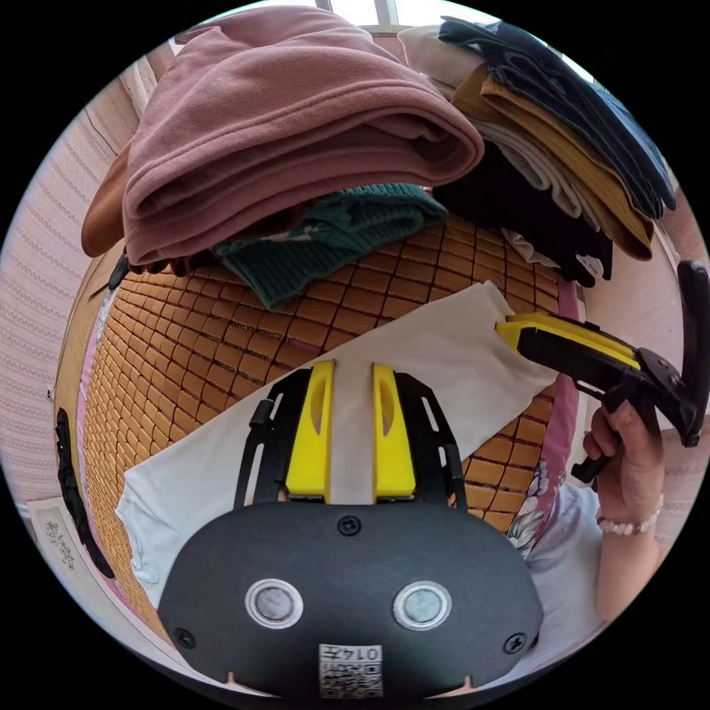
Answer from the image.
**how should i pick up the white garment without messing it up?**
grip it gently at both ends and lift evenly so it doesn't bunch up or crease.

**what depth is the point at [189, 361] at
In inches, please.**
Roughly 6.6 in from the viewpoint.

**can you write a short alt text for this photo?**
fisheye view of a yellow and black gripper over a white garment on a tiled mat, with piles of clothes behind it.

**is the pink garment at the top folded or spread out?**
it's folded up and sitting on top of a pile.

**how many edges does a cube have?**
twelve

**What distance separates the point near [444, 347] from the camera? In inches, please.**
Its depth is about 5.6 in.

